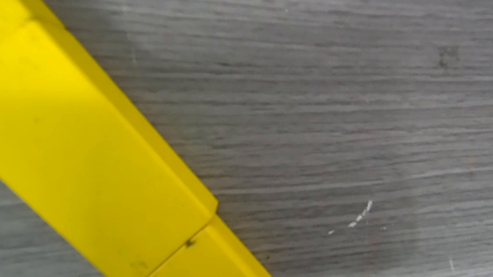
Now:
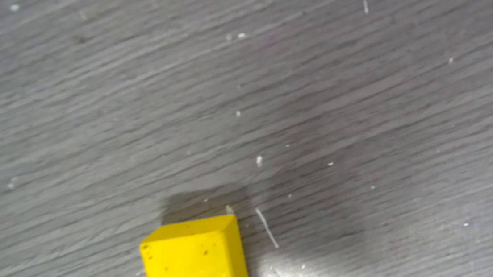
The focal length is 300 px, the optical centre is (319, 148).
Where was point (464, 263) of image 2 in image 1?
out of view
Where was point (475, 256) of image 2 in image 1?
out of view
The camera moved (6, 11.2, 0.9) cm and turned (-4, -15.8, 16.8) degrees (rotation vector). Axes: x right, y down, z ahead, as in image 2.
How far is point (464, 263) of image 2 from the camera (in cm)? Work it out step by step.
Match in image 1: out of view, so can't triangulate
Depth by eye ~ 11.4 cm
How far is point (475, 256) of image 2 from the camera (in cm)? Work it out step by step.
Match in image 1: out of view, so can't triangulate
Depth by eye ~ 11.3 cm
